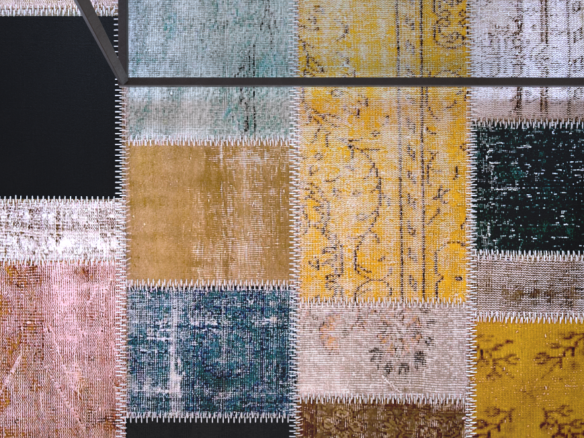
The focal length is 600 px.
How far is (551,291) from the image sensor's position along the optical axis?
1022mm

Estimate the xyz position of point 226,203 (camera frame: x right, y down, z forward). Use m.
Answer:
(-0.11, -0.03, 1.02)

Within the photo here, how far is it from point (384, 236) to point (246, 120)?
12.1 inches

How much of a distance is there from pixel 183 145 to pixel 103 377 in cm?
42

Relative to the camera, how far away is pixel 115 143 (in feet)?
3.34

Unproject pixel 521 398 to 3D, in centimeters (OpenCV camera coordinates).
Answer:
(39, 31, 103)

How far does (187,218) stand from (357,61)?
40 cm

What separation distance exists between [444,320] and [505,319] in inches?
4.1

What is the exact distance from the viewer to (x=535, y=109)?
1014mm

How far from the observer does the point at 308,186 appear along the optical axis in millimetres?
1019

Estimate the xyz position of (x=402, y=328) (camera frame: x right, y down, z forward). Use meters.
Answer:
(0.19, 0.19, 1.02)

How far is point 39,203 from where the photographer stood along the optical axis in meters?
1.02

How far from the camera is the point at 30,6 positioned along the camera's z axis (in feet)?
3.32

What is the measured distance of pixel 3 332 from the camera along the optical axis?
103cm

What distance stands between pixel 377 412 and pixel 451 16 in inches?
27.2

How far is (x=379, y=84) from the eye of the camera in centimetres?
99

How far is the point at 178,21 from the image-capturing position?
101cm

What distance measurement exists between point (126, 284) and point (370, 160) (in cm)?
47
